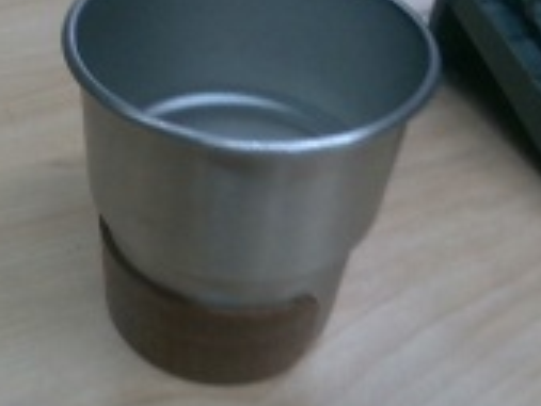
Find the distance between the round steel cup near (248, 151) and the camera. In cm, please.
12.3 cm.
Does the surface at (241, 81) appear closer to the camera than the surface at (126, 282) in this picture? Write 1 for yes and 0 for no.
0
Tell me how much more distant the surface at (219, 113) is than the surface at (36, 404). In cm, please.
2.9 cm.
